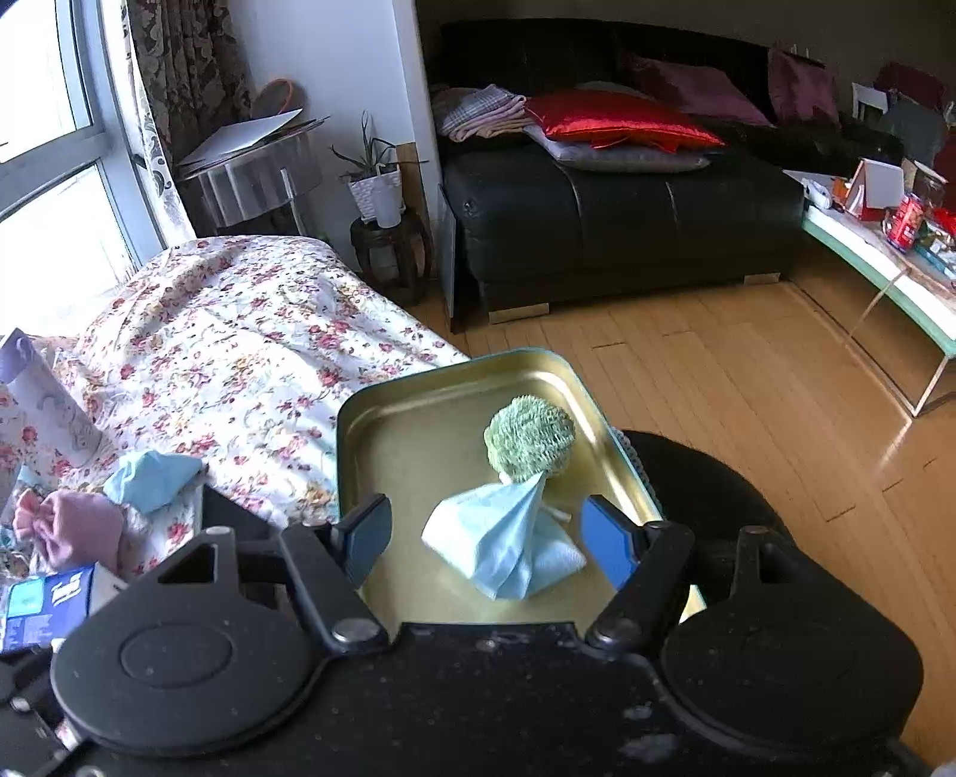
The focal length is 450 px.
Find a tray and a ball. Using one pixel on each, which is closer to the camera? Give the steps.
Tray: pixel (394, 431), depth ≈ 37.3 cm
Ball: pixel (529, 440), depth ≈ 30.1 cm
Compare the depths: 30.1 < 37.3
Closer: ball
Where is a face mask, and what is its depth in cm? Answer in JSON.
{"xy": [502, 538], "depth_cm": 25.1}
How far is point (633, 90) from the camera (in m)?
1.55
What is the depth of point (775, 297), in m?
1.09
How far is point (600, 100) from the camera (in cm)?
92.5
